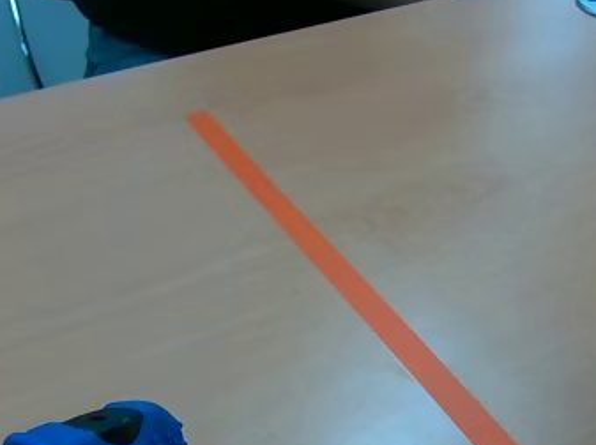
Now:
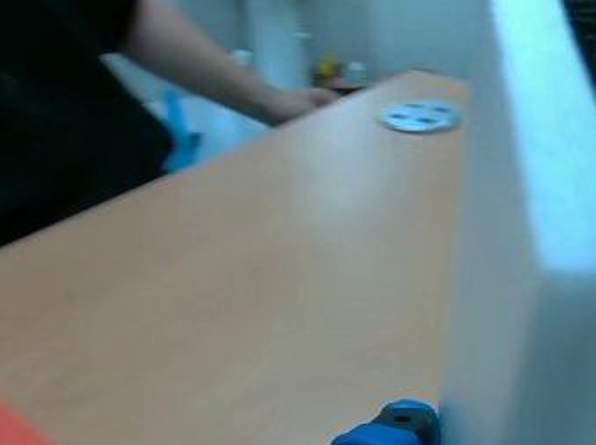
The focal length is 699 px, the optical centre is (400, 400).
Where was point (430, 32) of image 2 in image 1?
out of view
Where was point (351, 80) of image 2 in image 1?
out of view
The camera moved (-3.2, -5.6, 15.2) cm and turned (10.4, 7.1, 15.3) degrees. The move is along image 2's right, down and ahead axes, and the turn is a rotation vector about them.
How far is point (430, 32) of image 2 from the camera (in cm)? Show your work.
In image 1: out of view, so can't triangulate
Depth by eye: about 231.2 cm
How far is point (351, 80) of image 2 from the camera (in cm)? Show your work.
In image 1: out of view, so can't triangulate
Depth by eye: about 254.8 cm
